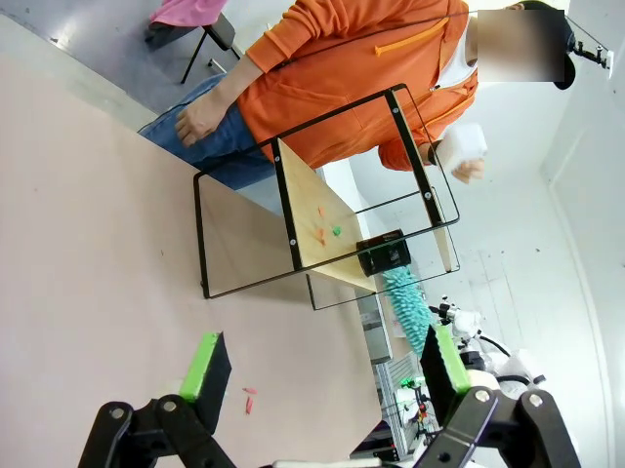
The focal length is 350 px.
what depth is the spot at x=329, y=336 at
I need it in mm.
About 948 mm.
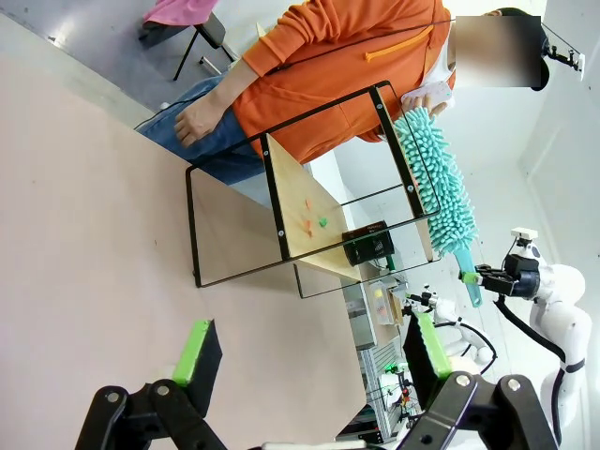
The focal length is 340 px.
what depth is the spot at x=88, y=57 at
I need it in mm.
About 1137 mm.
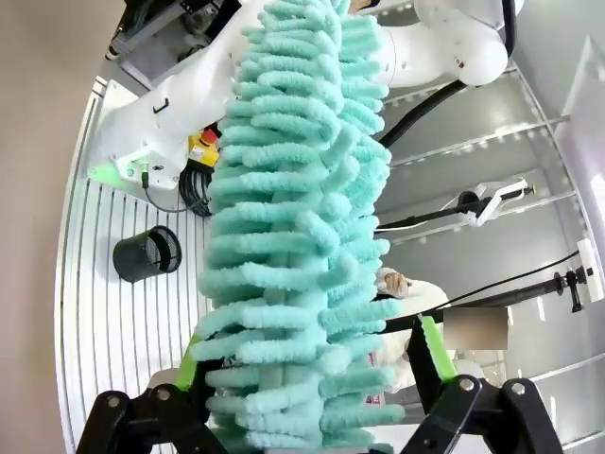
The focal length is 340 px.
what depth is the spot at x=594, y=205 at
I need it in mm.
About 1982 mm.
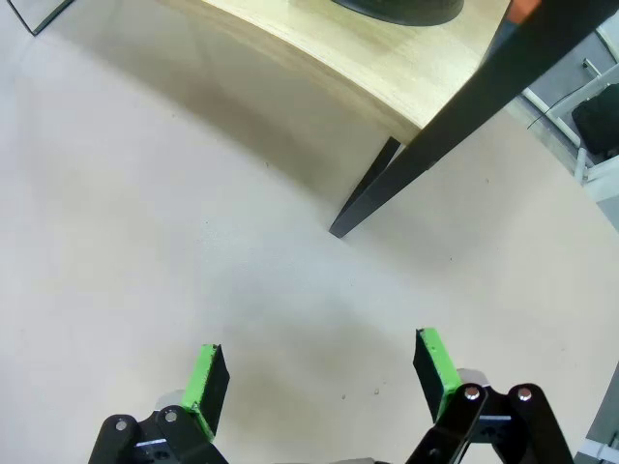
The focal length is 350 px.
what depth is the spot at x=410, y=241 at
I need it in mm.
About 252 mm.
